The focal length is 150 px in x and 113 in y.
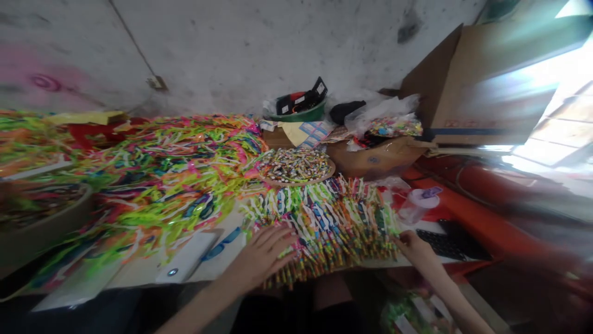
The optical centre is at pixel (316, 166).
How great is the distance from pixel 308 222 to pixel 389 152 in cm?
47.8

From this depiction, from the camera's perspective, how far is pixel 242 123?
901 millimetres

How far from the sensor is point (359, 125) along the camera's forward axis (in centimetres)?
64.6

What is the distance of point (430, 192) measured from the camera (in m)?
0.472

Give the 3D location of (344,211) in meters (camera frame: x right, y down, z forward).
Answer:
(0.095, 0.201, 0.496)

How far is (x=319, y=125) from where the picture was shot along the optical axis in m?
0.819

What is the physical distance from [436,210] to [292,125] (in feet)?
2.810

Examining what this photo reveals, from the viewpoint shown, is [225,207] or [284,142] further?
[284,142]

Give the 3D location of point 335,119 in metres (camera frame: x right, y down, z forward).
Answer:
(0.114, -0.363, 0.845)

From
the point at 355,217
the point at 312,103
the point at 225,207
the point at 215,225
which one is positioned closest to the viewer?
the point at 355,217

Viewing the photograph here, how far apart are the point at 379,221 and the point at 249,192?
593mm

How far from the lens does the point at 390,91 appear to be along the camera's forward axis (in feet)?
3.680

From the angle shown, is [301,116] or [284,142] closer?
[301,116]

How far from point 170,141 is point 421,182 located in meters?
1.466

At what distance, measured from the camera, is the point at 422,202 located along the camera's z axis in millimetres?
479

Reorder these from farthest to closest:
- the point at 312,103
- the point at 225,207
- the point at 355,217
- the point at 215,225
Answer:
the point at 312,103 > the point at 225,207 > the point at 215,225 > the point at 355,217

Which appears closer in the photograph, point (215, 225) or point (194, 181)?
point (215, 225)

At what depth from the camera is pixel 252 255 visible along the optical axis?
24.1 centimetres

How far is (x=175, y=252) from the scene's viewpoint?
1.467ft

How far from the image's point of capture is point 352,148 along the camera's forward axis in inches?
27.35

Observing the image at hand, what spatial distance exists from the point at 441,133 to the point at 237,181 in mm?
1022

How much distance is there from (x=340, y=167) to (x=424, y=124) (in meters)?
0.494

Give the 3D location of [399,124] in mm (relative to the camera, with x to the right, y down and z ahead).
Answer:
(343, -232, 603)
